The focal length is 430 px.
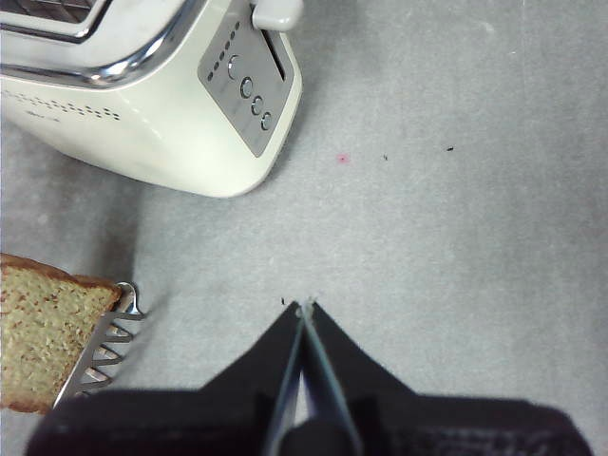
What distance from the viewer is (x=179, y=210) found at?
0.393 m

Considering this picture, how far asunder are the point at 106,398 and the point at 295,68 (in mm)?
336

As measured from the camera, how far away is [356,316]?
32.9cm

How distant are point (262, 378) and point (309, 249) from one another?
0.271m

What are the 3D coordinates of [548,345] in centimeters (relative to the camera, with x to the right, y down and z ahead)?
(16.3, 8.2, 29.6)

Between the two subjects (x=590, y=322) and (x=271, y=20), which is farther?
(x=590, y=322)

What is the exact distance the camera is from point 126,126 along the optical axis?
0.259 metres

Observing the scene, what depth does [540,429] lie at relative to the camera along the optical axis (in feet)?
0.179

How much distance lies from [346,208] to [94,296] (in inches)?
8.23

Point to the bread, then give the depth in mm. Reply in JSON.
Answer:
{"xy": [47, 333], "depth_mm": 308}

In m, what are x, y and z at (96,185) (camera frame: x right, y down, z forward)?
(-0.211, -0.040, 0.422)

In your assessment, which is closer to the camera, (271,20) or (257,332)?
(271,20)

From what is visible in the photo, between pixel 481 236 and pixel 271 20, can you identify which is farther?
pixel 481 236

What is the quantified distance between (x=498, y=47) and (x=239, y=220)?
27.1 centimetres

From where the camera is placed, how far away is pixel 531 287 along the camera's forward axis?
30.9 centimetres

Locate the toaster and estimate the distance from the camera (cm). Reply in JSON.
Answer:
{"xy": [142, 104], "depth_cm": 23.4}

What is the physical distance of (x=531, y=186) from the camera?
13.00 inches

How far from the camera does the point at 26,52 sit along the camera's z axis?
0.228 m

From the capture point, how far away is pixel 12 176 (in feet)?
1.475
